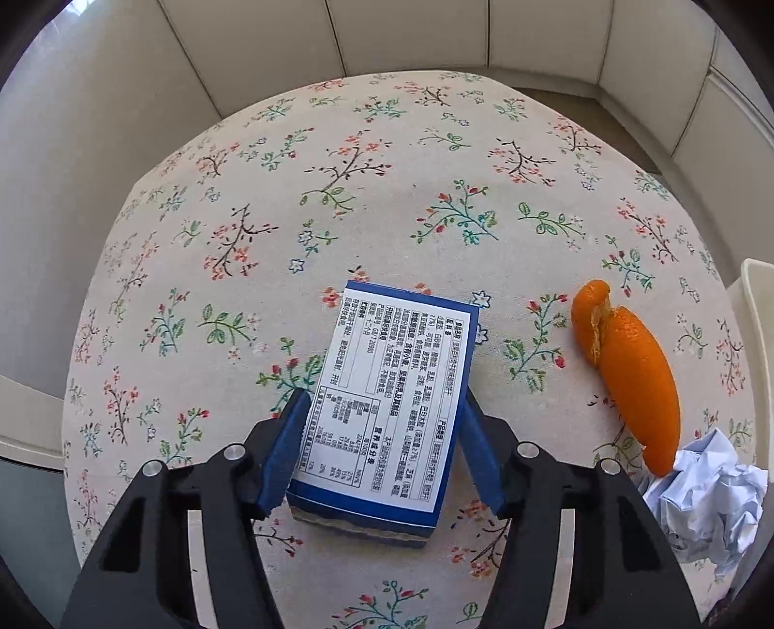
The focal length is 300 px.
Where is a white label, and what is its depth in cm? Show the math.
Position in the image: (380, 422)
Edges: (319, 383), (454, 415)
Size in pixels = sqrt((454 - 319)**2 + (415 - 383)**2) = 139 px
True size ~ 5.1 cm
Distance = focal length * true size / size in pixels = 300 * 5.1 / 139 = 11.0 cm
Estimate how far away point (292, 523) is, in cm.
11.4
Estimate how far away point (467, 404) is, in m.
0.102
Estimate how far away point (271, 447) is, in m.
0.077
